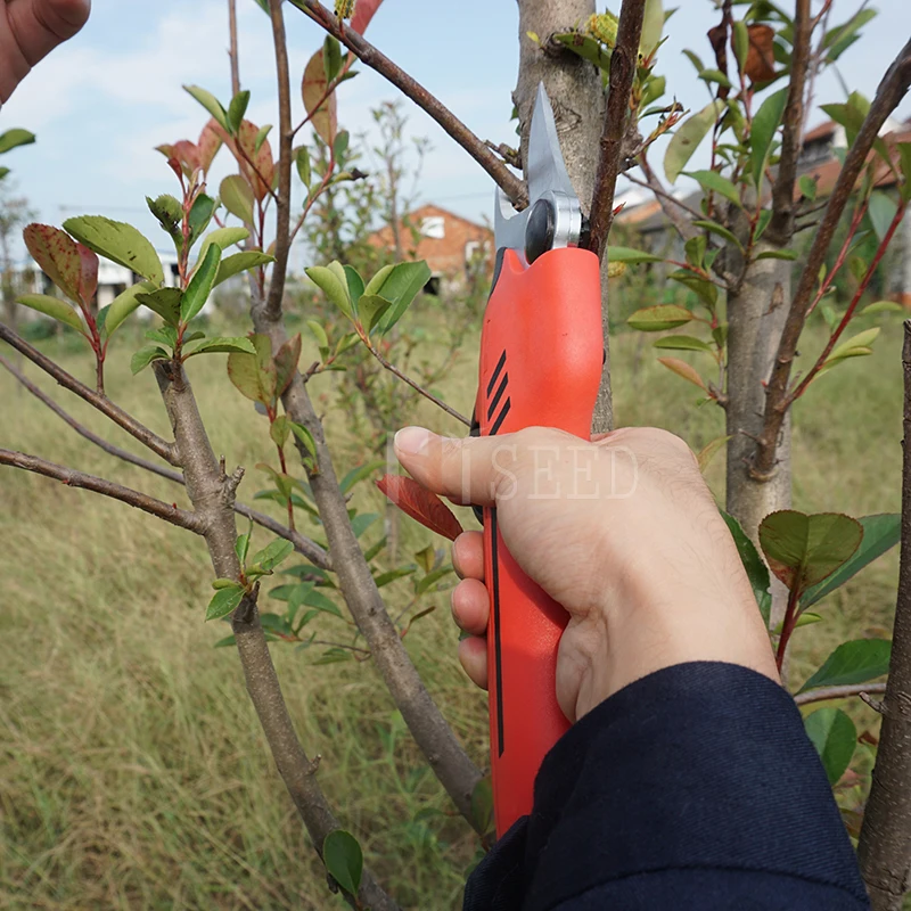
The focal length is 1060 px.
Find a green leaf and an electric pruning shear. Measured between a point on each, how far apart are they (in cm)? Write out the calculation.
Green leaf: pixel (752, 566), depth ≈ 43.7 cm
Electric pruning shear: pixel (518, 397), depth ≈ 41.7 cm
Offset in the image plane ≈ 11.9 cm
Depth offset = 43.7 - 41.7 = 2.0 cm
Distance = √(offset in the image plane² + depth offset²) = √(11.9² + 2.0²) = 12.1 cm
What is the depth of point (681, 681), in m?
0.356
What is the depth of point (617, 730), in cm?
35.9
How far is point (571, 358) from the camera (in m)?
0.395
